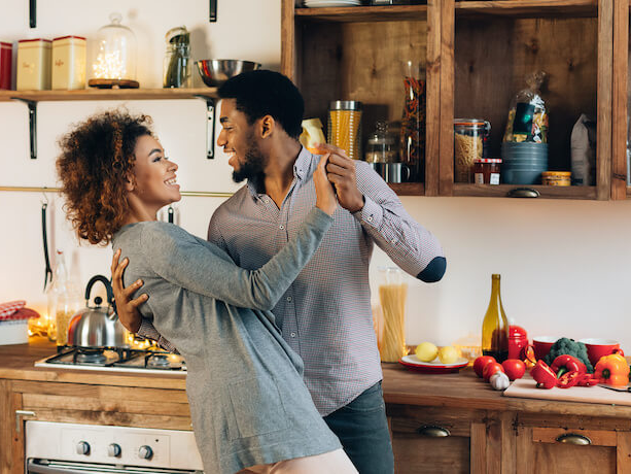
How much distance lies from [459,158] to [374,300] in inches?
27.2

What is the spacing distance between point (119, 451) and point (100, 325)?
44cm

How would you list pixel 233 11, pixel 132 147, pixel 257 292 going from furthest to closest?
pixel 233 11 > pixel 132 147 > pixel 257 292

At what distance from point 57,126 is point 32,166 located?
198 mm

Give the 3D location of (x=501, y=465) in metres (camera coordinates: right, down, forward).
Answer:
(0.53, 0.64, 2.11)

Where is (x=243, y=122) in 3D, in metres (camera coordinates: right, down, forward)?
(-0.18, -0.29, 1.87)

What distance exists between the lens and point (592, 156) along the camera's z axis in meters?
2.34

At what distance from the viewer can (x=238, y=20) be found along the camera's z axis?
2900mm

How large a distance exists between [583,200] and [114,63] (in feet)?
5.93

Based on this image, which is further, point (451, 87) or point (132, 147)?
point (451, 87)

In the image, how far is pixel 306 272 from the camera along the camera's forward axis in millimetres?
1881

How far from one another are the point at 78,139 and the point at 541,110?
1.46m

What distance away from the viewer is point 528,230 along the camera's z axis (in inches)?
106

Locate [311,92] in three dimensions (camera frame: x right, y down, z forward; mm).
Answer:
(-15, -525, 2723)

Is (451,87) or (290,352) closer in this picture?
(290,352)

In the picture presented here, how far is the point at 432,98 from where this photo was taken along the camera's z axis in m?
2.36

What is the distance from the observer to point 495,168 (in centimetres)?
235

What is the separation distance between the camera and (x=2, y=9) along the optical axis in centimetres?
312

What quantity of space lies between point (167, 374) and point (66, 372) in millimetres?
330

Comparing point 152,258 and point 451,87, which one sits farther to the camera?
point 451,87

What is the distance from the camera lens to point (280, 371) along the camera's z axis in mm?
1575

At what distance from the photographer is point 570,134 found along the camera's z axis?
2505 millimetres

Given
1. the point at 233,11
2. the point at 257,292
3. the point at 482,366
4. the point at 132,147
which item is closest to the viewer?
the point at 257,292
